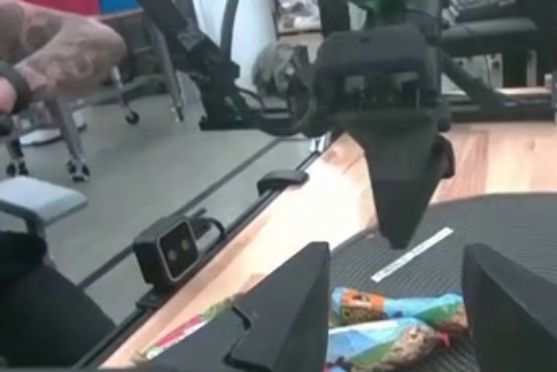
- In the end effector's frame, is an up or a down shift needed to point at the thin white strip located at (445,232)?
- Down.
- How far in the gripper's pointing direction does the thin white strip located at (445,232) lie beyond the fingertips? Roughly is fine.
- 13 inches.
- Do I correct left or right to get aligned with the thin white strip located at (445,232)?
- Right.
